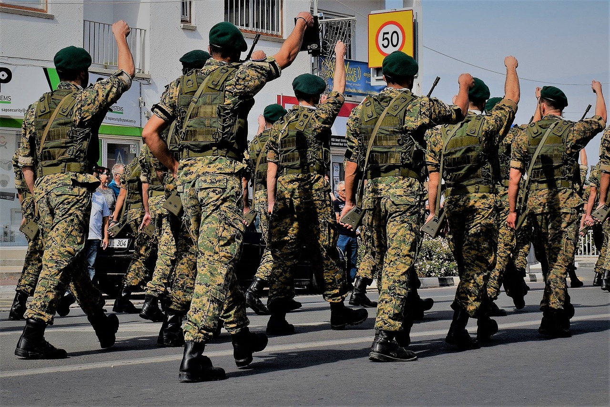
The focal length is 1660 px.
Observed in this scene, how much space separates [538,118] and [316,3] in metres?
31.8

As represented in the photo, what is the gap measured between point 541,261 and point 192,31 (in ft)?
94.4

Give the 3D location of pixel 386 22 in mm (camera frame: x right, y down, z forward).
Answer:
(1769, -3948, 36220)

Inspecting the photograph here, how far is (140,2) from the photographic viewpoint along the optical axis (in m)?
41.8

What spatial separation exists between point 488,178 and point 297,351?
2.30 m

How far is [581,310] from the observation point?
64.7 ft

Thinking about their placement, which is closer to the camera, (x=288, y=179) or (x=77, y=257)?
(x=77, y=257)

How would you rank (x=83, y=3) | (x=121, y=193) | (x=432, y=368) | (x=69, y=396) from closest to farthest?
(x=69, y=396) → (x=432, y=368) → (x=121, y=193) → (x=83, y=3)

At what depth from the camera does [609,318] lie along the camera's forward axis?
1761 centimetres

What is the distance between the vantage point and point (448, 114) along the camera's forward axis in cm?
1266

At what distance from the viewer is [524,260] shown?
2131 centimetres

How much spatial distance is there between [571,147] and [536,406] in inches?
268

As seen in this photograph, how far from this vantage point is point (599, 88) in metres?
16.5

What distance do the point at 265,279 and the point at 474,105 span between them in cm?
480

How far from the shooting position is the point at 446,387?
10.1m

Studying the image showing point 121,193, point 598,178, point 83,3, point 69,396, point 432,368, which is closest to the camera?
point 69,396

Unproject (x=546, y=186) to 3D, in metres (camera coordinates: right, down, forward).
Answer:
(2.26, -0.16, 15.57)

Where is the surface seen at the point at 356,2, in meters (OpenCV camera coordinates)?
(1.68, -6.54, 54.21)

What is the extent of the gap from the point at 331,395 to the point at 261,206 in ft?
34.6

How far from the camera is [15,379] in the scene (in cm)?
1085

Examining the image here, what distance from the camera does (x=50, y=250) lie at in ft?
41.4

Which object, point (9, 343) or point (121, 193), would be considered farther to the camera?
point (121, 193)

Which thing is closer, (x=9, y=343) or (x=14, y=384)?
(x=14, y=384)
